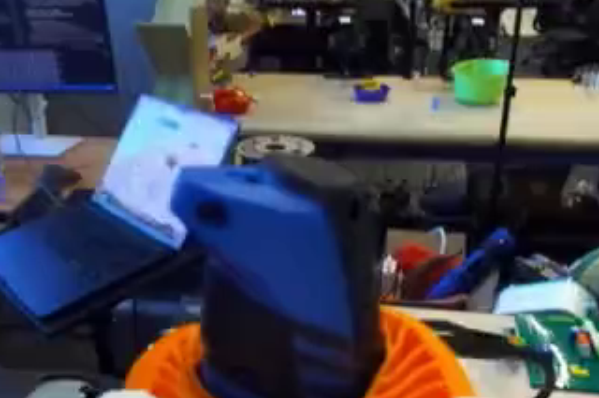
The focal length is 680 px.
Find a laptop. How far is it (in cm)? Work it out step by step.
Position in the image: (60, 264)
Opposite edges: (16, 304), (225, 118)
Size in pixels = √((225 - 16)² + (304 - 118)²) = 280 px
Physical size ≈ 42.3 cm
Depth = focal length × physical size / size in pixels = 680 × 42.3 / 280 = 102.7 cm
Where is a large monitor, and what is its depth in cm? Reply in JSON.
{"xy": [2, 12], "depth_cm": 178.2}
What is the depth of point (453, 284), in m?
1.10
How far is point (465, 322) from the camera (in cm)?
88.6
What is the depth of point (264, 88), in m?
2.74
